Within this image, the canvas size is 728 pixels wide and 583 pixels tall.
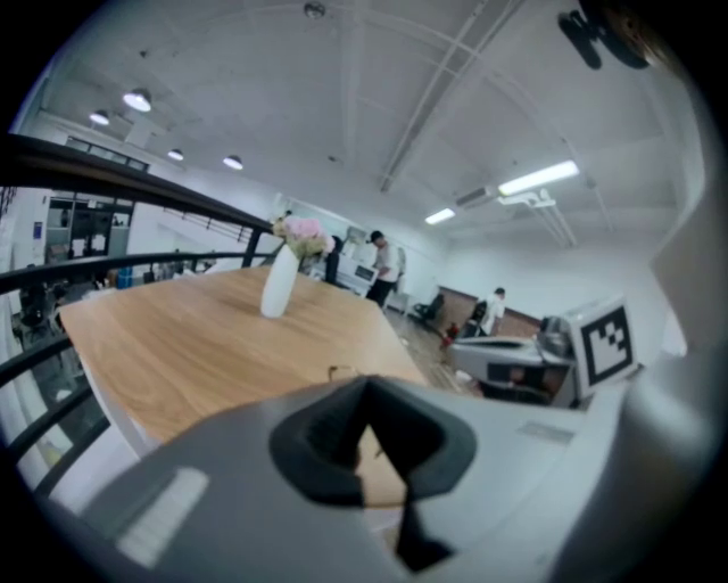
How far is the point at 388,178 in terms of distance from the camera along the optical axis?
154.59 inches

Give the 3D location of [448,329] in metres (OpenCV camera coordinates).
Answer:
(2.012, 0.936, 3.831)

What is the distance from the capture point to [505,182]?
1773 mm

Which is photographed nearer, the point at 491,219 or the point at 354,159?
the point at 491,219

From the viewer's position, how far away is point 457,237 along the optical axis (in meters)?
5.232

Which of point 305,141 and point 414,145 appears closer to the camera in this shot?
point 414,145

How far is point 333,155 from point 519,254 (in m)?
5.030

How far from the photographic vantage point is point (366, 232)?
514.3 centimetres

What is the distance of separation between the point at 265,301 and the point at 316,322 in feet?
0.583

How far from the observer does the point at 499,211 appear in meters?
2.898

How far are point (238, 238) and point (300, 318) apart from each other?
15.922ft

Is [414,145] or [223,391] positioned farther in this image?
[414,145]

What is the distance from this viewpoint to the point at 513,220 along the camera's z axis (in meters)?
2.854

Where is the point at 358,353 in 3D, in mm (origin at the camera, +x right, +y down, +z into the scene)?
(-18, 176, 463)

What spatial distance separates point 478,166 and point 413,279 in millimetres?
3757

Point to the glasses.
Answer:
(340, 372)

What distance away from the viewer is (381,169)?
3.822 meters

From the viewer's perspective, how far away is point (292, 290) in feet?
2.428
